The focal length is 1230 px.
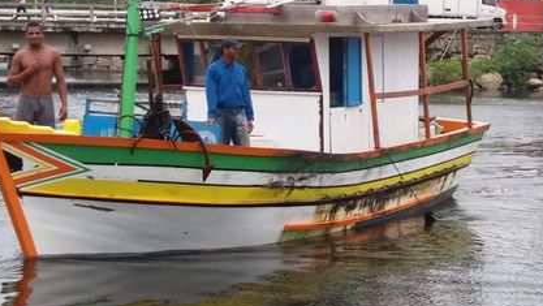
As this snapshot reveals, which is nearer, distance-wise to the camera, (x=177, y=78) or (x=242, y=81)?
(x=242, y=81)

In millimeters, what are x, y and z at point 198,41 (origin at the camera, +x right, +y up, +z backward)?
(-792, 1217, -13370)

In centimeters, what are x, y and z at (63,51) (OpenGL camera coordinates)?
(-810, 395, -4777)

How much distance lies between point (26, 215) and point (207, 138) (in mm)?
2150

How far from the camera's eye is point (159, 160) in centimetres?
1090

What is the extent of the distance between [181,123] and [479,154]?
1232 centimetres

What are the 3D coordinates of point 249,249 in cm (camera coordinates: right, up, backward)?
(-22, -94, -1207)

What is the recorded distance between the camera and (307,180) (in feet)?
40.2

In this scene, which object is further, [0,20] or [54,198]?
[0,20]

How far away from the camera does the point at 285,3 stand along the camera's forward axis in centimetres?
1299

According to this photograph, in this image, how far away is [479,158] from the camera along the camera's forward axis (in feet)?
71.5

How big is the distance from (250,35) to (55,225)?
3.05 m

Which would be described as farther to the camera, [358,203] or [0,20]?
[0,20]

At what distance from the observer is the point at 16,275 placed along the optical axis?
1088cm

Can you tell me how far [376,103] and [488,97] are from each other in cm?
2891

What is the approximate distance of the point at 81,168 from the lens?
422 inches

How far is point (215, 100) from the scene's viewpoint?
40.0ft

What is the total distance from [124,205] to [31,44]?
235cm

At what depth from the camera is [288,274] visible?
1125cm

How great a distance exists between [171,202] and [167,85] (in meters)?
3.26

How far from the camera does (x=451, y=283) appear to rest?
11007mm

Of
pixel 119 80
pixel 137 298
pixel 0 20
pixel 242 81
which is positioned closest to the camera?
pixel 137 298

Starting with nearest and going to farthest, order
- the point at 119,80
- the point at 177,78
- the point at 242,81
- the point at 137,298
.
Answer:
the point at 137,298
the point at 242,81
the point at 177,78
the point at 119,80
